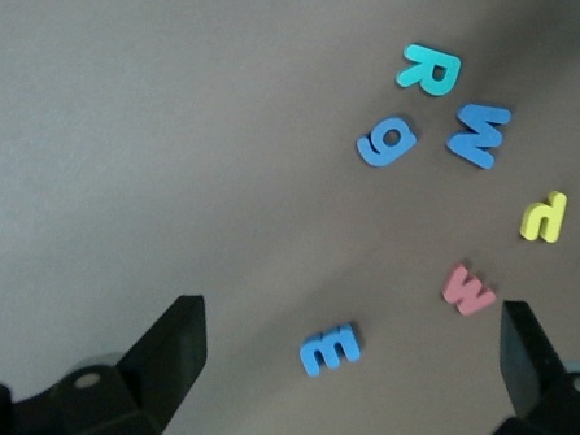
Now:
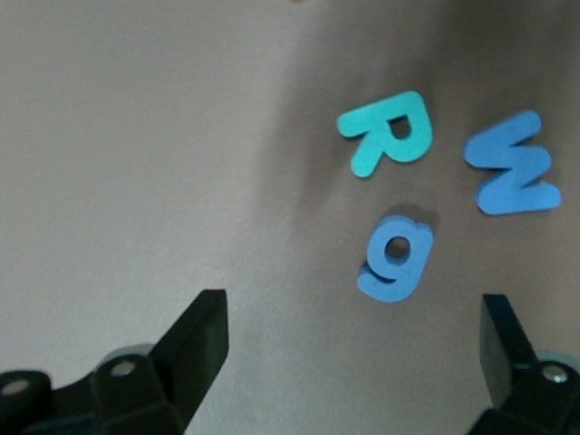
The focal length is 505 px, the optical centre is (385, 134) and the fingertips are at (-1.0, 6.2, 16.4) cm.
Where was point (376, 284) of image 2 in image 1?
[368, 148]
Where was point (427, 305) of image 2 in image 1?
[384, 178]
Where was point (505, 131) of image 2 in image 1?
[489, 112]
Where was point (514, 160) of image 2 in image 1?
[483, 130]
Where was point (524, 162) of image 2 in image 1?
[487, 135]
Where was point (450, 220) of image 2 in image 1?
[427, 140]
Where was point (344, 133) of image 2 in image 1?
[406, 55]
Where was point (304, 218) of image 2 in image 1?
[353, 85]
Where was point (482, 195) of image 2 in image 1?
[453, 137]
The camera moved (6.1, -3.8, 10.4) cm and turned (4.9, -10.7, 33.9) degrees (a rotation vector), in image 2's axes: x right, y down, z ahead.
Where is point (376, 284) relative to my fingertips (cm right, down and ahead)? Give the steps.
Same point in image 1: (368, 148)
Lens distortion: small
Without the rotation = (368, 148) rotated by (-4.9, 10.7, -33.9) degrees = (481, 169)
Disparity in y = 169 - 284 = -115 px
Pixels from centre = 169 - 134 = 35 px
Depth = (focal length × move down - pixels from centre × move ahead) / disparity = (505 × (-3.8) - 35 × 10.4) / (-115) = (-1919 - 364) / (-115) = -2283 / (-115) = 19.9 cm
Right of the camera = (x - centre x) × depth / focal length = (376 - 385) × 19.9 / 505 = -0.4 cm
Down from the camera = (y - centre y) × depth / focal length = (284 - 134) × 19.9 / 505 = 5.9 cm
From the fingertips = (right, down, depth) - fingertips = (-0.4, 5.9, 19.9) - (-1.0, 6.2, 16.4) = (0.6, -0.3, 3.5) cm
Between the fingers? no
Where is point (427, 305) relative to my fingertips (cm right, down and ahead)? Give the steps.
Same point in image 1: (384, 178)
Lens distortion: small
Without the rotation = (384, 178) rotated by (-4.9, 10.7, -33.9) degrees = (513, 186)
Disparity in y = 186 - 305 = -119 px
Pixels from centre = 186 - 134 = 52 px
Depth = (focal length × move down - pixels from centre × move ahead) / disparity = (505 × (-3.8) - 52 × 10.4) / (-119) = (-1919 - 540.8) / (-119) = -2459.8 / (-119) = 20.7 cm
Right of the camera = (x - centre x) × depth / focal length = (427 - 385) × 20.7 / 505 = 1.7 cm
Down from the camera = (y - centre y) × depth / focal length = (305 - 134) × 20.7 / 505 = 7.0 cm
From the fingertips = (right, down, depth) - fingertips = (1.7, 7.0, 20.7) - (-1.0, 6.2, 16.4) = (2.7, 0.8, 4.3) cm
Between the fingers? no
